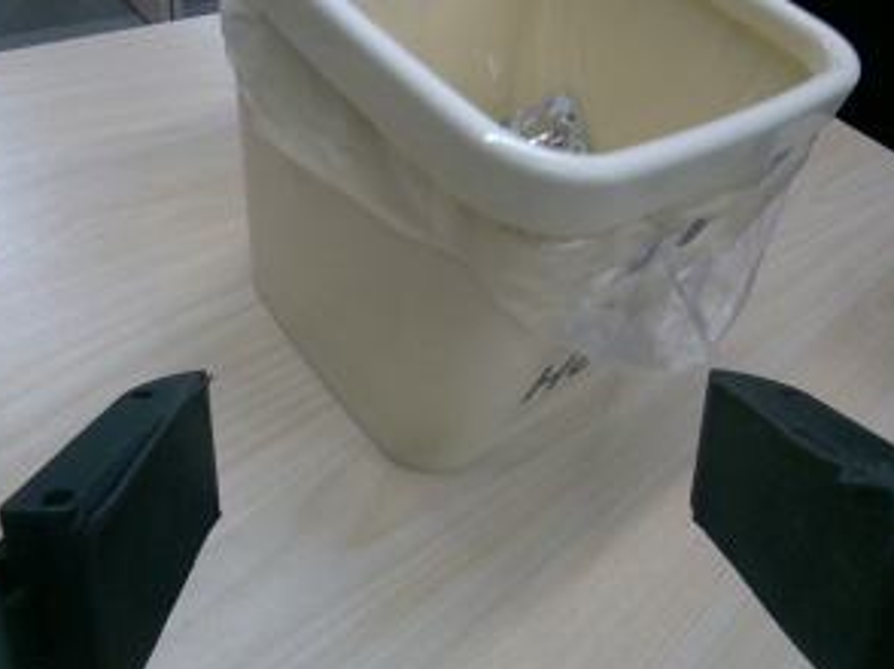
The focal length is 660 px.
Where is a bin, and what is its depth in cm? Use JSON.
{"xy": [485, 266], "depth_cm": 16.1}
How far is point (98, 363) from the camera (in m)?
0.261
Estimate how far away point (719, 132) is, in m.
0.157
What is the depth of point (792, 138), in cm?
18.5
